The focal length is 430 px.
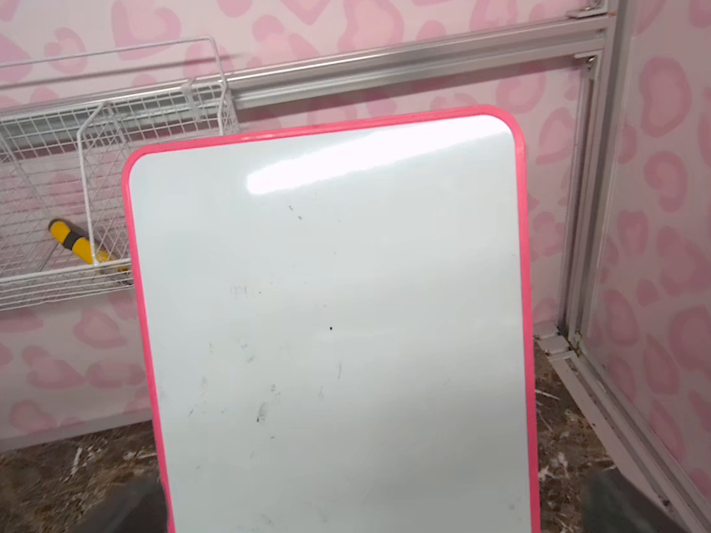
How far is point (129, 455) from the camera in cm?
56.7

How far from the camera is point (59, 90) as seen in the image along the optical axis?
439 mm

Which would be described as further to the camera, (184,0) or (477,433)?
(184,0)

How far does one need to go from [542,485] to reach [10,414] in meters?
0.698

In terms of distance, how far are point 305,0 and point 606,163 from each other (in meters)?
0.380

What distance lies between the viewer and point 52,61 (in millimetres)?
426

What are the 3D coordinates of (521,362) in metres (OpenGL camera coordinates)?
(0.110, -0.059, -0.284)

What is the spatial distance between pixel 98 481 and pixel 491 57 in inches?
25.18

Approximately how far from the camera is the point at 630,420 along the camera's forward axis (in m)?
0.536

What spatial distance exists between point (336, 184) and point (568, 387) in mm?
421

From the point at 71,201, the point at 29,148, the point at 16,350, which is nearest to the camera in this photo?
the point at 29,148

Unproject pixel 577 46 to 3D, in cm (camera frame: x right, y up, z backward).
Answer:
(22.8, 21.1, -43.2)

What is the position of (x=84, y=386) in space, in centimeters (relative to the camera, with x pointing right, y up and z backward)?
(-37.5, -15.5, -61.9)

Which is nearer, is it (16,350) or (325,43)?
(325,43)

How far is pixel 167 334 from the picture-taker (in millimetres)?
328

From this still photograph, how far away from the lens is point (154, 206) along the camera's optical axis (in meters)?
0.315

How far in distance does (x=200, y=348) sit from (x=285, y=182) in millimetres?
131

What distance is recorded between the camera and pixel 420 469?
307 mm

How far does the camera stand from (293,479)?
12.80 inches

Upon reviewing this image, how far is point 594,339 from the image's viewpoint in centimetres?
61.7

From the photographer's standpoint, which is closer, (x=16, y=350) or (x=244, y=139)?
(x=244, y=139)

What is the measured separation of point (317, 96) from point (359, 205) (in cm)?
22.3

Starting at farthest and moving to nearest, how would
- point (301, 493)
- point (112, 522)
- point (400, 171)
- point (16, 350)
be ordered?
point (16, 350) → point (301, 493) → point (400, 171) → point (112, 522)
